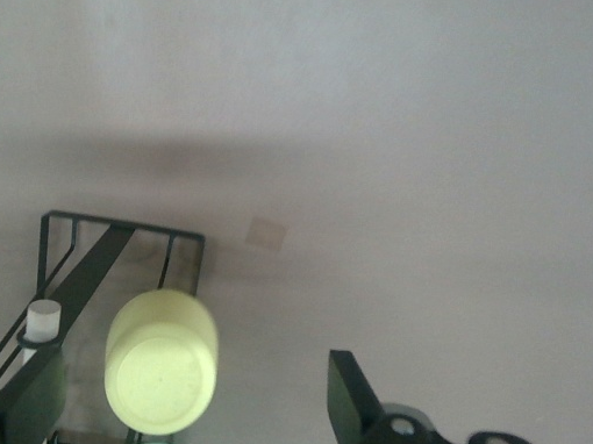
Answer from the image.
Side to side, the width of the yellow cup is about 5.8 cm.
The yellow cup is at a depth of 22.5 cm.
